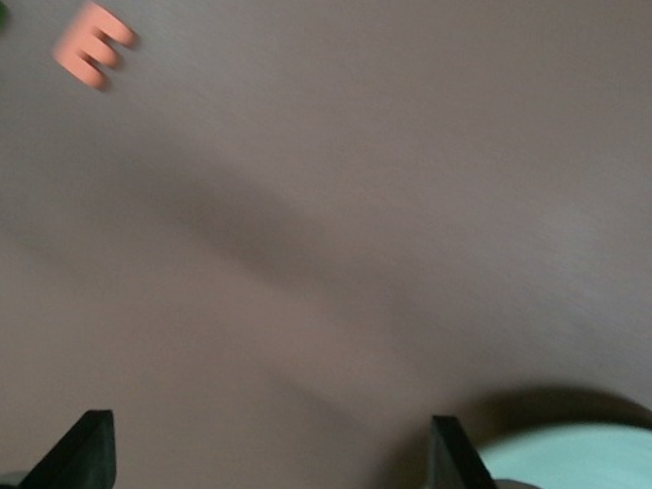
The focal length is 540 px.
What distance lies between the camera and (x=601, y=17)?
23.8cm

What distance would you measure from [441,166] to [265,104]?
85mm

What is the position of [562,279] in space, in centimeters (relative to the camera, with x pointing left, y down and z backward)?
(-11.2, 1.7, -25.6)

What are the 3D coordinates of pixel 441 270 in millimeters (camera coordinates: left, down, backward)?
(-54, 12, -255)

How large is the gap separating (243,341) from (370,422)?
7.4 cm

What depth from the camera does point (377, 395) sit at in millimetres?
264

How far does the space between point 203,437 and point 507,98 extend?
0.714 feet

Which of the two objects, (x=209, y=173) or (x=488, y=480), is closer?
(x=488, y=480)

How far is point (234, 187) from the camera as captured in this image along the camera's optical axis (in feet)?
0.811

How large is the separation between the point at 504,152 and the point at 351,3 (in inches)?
3.79

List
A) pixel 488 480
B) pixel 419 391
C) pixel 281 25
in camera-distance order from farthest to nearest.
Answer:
pixel 419 391
pixel 281 25
pixel 488 480

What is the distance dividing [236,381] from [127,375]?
5.4 centimetres

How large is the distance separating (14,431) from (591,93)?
32.3 centimetres

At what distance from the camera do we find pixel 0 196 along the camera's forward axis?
247 mm

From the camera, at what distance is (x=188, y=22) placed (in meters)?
0.235

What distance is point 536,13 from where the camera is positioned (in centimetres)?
23.7

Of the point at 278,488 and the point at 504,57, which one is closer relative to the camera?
the point at 504,57

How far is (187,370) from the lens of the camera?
26.1 centimetres

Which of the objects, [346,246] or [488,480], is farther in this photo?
[346,246]

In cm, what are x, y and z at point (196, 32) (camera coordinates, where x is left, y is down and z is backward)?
(5.8, -9.5, -23.6)

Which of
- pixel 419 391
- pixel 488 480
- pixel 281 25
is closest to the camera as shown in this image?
pixel 488 480

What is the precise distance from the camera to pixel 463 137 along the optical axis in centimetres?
24.5

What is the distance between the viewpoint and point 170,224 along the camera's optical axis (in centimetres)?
25.0
